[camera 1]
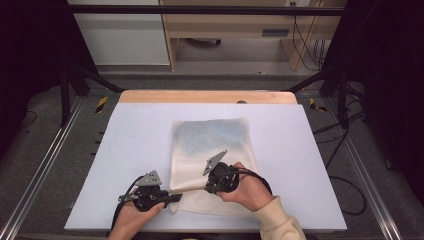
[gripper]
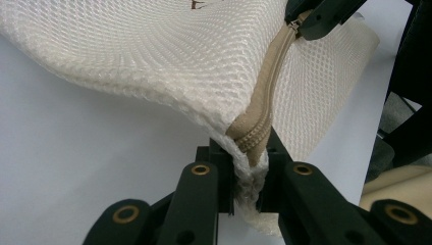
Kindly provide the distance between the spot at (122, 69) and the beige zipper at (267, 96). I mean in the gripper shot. about 5.5 cm
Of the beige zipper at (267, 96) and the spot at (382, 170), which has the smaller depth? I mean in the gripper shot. the beige zipper at (267, 96)
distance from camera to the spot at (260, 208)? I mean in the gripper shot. about 7.9 cm
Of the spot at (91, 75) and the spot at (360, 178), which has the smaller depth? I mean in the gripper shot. the spot at (91, 75)
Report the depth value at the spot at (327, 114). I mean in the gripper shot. about 16.8 cm
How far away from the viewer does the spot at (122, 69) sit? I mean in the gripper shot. about 8.2 cm
